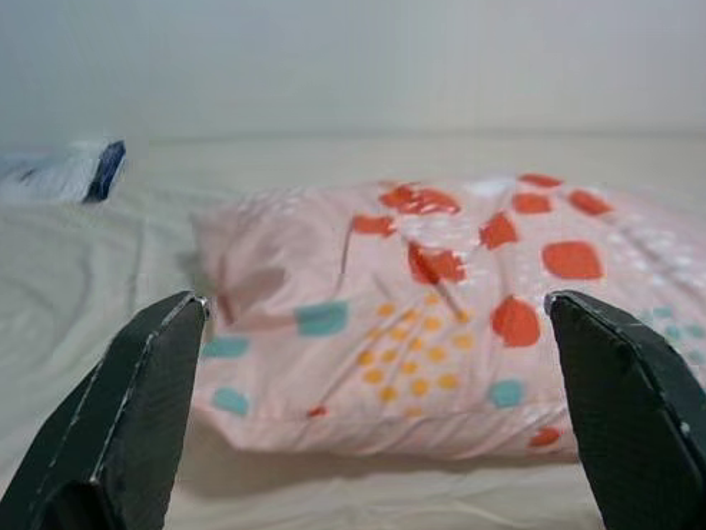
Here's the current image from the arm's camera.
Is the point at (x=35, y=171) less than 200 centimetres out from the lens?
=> yes
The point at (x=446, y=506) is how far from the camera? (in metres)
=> Close to 0.529 metres.
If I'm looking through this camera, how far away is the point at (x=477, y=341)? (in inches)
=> 20.4 inches.
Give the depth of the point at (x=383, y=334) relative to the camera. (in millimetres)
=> Estimated at 517 millimetres.
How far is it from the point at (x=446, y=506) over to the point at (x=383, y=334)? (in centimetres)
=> Best guess: 16.5 centimetres.
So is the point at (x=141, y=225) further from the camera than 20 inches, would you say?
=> yes
